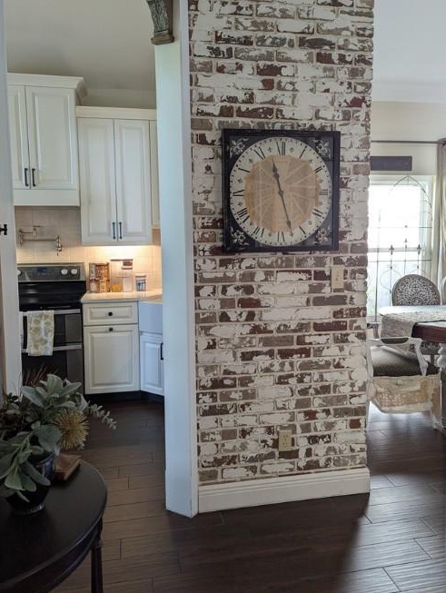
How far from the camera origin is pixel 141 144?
4155mm

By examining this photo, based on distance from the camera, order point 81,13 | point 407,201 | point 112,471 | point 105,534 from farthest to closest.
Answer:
point 407,201
point 81,13
point 112,471
point 105,534

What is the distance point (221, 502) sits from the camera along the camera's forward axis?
2.51 m

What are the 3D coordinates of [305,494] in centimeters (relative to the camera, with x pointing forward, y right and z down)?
(262, 47, 113)

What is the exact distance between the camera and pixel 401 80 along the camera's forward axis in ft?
16.4

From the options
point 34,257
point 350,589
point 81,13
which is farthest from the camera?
point 34,257

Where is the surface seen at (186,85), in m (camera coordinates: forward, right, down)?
(2.21, -0.18, -1.07)

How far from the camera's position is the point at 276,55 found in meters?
2.30

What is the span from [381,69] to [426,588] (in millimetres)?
4689

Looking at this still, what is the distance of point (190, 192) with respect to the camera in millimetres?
2289

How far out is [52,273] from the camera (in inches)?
165

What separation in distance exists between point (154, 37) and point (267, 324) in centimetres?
160

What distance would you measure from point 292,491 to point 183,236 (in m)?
1.57

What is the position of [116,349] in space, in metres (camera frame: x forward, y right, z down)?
(4.06, -0.97, 0.48)

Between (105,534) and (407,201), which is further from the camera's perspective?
(407,201)

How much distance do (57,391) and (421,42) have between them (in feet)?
15.1

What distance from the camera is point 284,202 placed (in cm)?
238

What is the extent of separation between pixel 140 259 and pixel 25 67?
211cm

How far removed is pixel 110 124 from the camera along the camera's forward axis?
4.07 meters

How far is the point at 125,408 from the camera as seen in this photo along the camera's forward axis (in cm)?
403

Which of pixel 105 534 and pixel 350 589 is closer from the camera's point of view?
pixel 350 589

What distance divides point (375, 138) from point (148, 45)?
2930 millimetres
